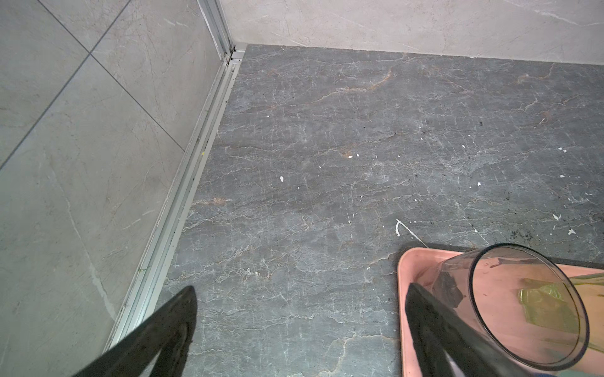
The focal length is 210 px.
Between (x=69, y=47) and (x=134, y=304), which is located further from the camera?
(x=134, y=304)

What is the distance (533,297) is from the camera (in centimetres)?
20.1

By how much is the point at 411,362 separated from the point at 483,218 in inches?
8.87

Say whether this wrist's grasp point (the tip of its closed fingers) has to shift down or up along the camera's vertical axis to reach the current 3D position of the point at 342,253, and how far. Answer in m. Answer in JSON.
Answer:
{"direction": "down", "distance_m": 0.055}

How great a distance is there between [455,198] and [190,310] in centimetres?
39.5

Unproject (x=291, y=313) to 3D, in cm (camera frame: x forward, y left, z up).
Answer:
(29.6, 1.4, -17.5)

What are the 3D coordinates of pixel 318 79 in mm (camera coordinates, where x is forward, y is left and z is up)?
(464, -37, 206)

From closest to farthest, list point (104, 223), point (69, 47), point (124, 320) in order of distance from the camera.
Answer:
point (69, 47) → point (104, 223) → point (124, 320)

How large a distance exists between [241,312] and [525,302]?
1.067 ft

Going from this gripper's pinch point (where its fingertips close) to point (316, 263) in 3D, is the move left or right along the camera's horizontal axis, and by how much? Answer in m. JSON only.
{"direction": "right", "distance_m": 0.023}

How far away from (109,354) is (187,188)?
37.4 cm

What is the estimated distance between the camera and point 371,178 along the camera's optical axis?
0.367 m

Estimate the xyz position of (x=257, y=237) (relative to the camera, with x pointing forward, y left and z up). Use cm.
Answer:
(33.9, 7.1, -8.7)

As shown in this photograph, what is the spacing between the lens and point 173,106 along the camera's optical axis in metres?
0.417

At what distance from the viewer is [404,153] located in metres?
0.384

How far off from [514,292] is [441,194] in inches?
6.26

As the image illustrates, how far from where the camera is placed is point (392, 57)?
0.478 meters

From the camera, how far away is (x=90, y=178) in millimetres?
283

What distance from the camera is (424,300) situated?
86mm

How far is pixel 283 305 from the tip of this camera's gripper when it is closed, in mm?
238

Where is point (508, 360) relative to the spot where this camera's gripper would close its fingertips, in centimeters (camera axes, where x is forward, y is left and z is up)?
(-3.4, -5.9, 0.3)

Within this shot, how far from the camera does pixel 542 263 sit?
17.9cm

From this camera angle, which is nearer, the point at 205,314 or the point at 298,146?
the point at 205,314

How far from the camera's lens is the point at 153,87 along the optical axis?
0.363 metres

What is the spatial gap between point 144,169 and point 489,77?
0.695m

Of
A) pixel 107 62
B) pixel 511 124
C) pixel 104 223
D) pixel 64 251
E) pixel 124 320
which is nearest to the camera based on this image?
pixel 64 251

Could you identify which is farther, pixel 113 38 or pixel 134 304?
pixel 134 304
